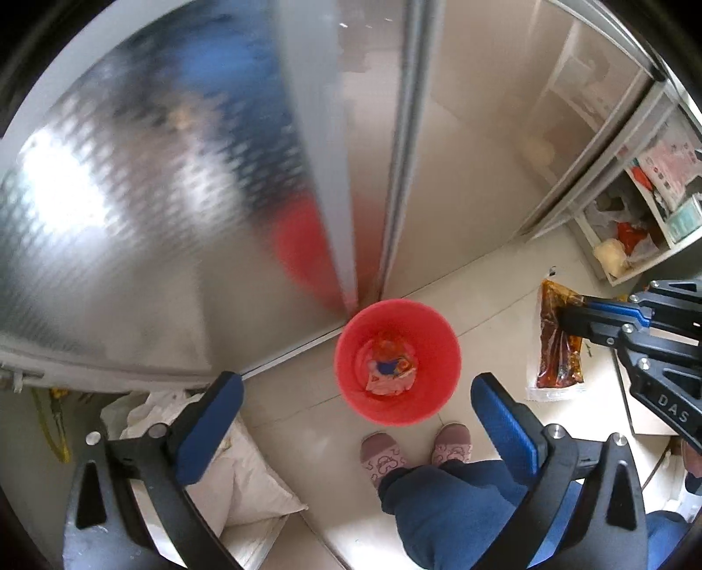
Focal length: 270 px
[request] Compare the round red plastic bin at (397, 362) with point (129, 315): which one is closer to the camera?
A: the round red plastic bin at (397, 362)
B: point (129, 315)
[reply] B
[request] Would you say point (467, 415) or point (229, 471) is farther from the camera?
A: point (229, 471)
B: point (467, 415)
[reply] B
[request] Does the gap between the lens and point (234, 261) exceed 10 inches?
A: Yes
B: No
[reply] B
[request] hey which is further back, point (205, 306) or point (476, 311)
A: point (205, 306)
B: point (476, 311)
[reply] B
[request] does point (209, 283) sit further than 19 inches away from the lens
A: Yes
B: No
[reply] B
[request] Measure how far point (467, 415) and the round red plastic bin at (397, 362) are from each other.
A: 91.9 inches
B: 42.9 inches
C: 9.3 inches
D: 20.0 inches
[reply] C
